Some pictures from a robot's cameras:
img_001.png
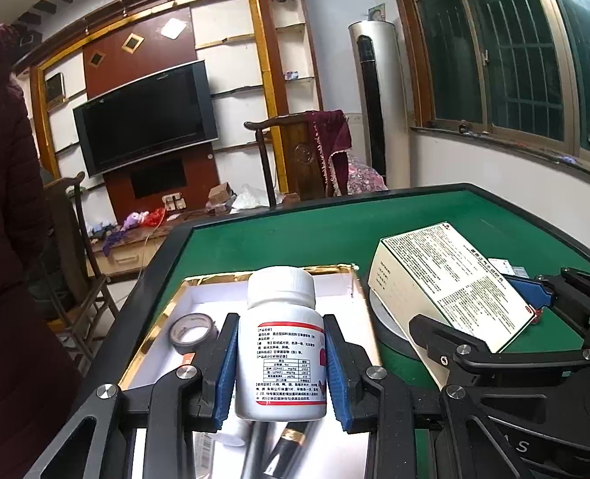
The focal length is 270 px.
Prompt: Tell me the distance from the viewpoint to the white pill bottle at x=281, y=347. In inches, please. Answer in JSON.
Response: {"result_in": 3.3}

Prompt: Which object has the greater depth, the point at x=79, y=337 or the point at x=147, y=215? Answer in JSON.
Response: {"result": "point at x=147, y=215"}

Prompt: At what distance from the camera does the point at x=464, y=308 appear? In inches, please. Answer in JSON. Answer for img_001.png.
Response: {"result_in": 4.9}

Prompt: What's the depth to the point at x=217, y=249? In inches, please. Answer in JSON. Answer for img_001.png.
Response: {"result_in": 20.5}

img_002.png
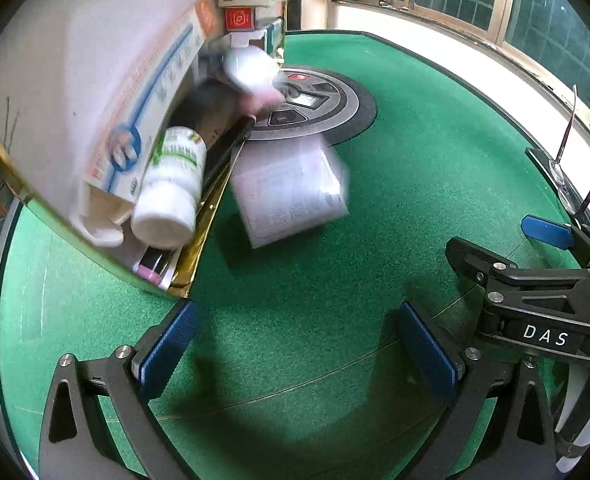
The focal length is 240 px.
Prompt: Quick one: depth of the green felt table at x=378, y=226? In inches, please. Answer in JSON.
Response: {"result_in": 5.8}

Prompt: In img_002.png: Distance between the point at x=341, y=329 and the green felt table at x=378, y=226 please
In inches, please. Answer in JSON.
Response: {"result_in": 2.8}

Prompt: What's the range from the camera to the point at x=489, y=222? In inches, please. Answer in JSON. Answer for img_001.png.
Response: {"result_in": 19.3}

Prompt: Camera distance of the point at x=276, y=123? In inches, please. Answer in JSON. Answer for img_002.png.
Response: {"result_in": 8.1}

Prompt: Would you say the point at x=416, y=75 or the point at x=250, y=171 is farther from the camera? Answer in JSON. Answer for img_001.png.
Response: {"result": "point at x=250, y=171"}

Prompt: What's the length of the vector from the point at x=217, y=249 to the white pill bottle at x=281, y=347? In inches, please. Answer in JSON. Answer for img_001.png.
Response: {"result_in": 18.2}

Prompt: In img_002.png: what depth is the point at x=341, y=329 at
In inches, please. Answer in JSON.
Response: {"result_in": 4.5}

